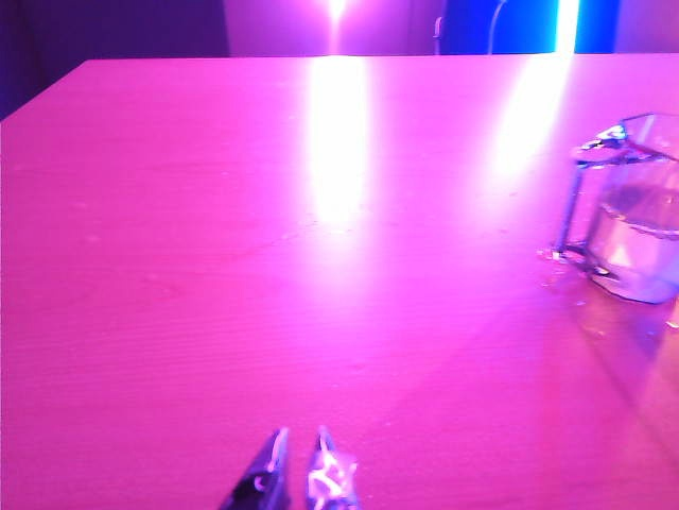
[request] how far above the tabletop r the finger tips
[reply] 12.7 centimeters
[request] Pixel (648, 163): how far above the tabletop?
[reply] 9.9 centimeters
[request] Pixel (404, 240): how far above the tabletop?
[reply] 0.0 centimeters
